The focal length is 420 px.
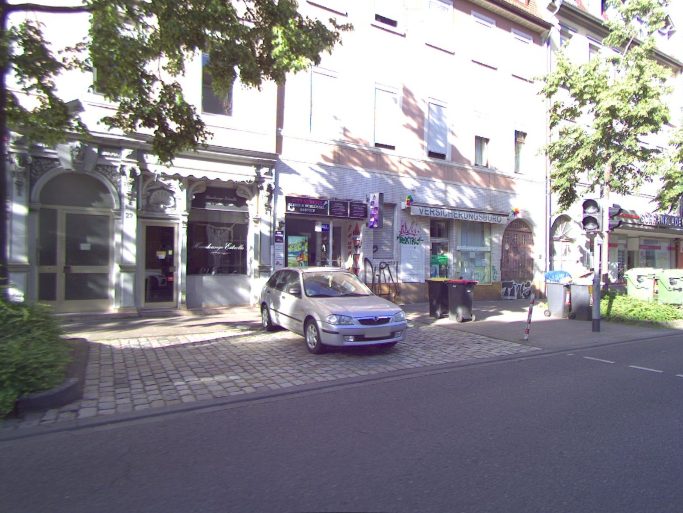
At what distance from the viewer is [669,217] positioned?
22411mm

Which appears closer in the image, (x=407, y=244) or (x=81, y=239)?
(x=81, y=239)

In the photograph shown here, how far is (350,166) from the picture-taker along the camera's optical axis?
1402cm

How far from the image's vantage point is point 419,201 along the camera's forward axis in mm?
15161

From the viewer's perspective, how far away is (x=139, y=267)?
1126 centimetres

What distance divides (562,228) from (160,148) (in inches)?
764

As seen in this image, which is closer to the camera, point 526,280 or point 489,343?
point 489,343

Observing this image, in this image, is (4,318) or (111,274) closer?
(4,318)

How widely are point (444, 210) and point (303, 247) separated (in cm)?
571

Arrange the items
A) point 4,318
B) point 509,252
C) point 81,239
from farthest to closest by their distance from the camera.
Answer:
1. point 509,252
2. point 81,239
3. point 4,318

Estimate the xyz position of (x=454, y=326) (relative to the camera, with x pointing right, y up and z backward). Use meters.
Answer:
(2.67, -1.59, -9.85)

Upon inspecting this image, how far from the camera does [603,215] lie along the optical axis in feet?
31.6

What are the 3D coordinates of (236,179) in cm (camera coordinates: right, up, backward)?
(-300, 212, -1209)

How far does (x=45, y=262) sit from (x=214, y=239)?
412cm

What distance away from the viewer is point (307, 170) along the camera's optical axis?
43.5ft

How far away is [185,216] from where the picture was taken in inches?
485

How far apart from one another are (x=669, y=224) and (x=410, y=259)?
56.1 ft

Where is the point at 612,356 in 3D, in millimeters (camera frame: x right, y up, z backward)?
(4607, -1633, -7067)

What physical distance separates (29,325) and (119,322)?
15.6ft

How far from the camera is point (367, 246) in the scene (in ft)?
47.2

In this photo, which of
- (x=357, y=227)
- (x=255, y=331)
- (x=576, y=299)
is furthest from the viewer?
(x=357, y=227)

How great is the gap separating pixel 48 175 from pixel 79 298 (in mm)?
2912

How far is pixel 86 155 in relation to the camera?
10261mm
